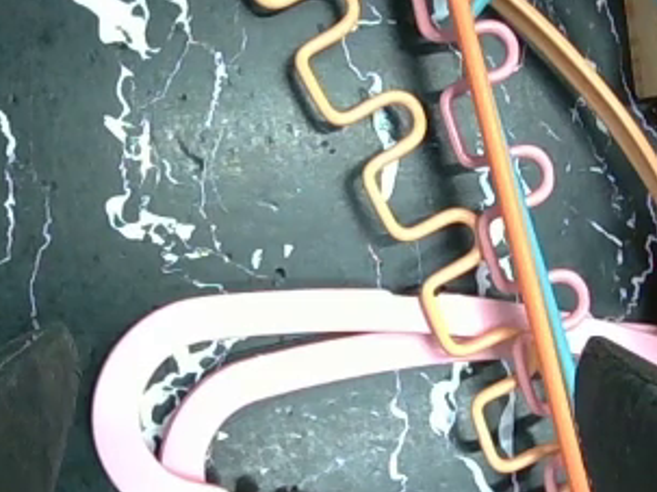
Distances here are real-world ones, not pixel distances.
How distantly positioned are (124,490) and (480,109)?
0.175 metres

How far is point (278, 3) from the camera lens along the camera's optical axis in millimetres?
302

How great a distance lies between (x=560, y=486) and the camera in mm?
315

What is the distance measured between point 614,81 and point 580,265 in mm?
76

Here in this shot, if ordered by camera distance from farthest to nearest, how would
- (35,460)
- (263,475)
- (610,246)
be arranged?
(610,246), (263,475), (35,460)

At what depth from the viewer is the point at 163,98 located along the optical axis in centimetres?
30.1

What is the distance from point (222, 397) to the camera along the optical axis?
29.9cm

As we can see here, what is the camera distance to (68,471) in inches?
11.58

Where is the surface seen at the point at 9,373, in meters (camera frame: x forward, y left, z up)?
(0.122, 0.046, -0.018)

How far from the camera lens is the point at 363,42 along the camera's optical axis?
31.9cm

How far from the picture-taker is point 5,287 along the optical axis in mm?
289

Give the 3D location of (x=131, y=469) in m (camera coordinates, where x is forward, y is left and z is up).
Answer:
(0.281, 0.065, -0.074)

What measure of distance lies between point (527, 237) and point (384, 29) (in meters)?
0.095

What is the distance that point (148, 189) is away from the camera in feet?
0.985

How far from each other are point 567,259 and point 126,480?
7.35 inches

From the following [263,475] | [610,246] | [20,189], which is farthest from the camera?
[610,246]

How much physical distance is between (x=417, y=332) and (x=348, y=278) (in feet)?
0.107

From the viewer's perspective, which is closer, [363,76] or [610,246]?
[363,76]

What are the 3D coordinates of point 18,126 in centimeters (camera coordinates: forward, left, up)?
(29.0, 10.6, 4.1)

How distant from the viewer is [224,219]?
1.006 ft

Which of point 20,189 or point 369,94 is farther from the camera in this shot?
point 369,94

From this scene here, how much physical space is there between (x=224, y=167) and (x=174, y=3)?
2.40 inches

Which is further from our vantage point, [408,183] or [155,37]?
[408,183]
